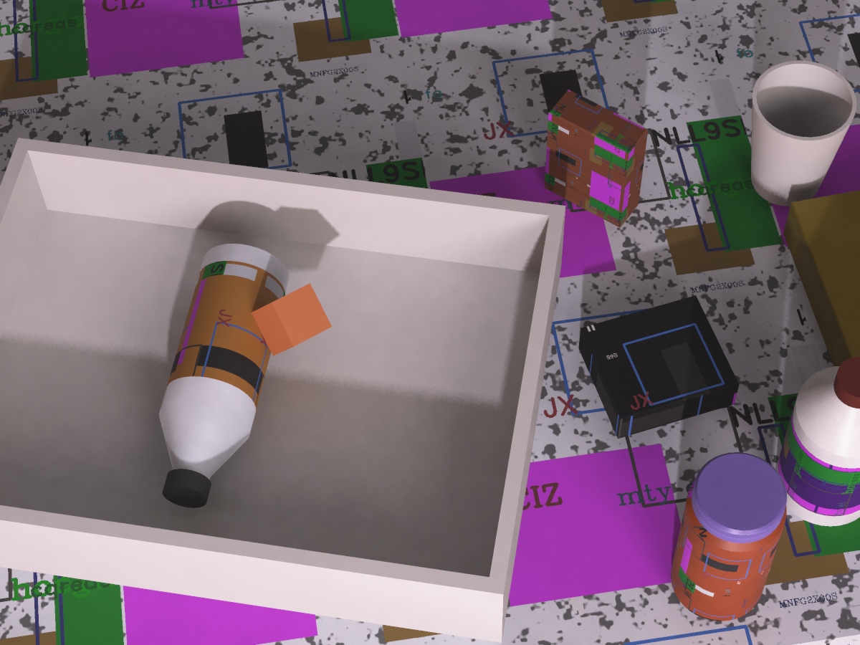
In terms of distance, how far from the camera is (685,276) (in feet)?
4.336

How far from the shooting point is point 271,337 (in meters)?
1.232

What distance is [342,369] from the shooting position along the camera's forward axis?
4.201 ft

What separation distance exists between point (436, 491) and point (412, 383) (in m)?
0.088

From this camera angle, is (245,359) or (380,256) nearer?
(245,359)

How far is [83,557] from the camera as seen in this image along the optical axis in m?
1.168

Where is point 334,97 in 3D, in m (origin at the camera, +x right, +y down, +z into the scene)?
(-0.075, -0.178, 1.421)

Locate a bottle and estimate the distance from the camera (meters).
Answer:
(218,368), 1.210 meters

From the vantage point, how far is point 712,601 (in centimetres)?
114.5

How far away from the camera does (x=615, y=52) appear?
4.725 ft

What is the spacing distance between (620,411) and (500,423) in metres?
0.085

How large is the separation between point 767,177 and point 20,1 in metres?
0.625

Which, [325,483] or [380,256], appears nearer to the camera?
[325,483]

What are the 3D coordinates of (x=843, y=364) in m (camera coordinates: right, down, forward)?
(0.256, 0.026, 1.118)

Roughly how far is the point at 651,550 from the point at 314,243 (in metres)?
0.343

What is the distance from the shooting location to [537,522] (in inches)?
47.85

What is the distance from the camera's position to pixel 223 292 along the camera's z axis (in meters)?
1.243

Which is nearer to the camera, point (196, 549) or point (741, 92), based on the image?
point (196, 549)

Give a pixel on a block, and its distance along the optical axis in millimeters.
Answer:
(292,319), 1216 millimeters
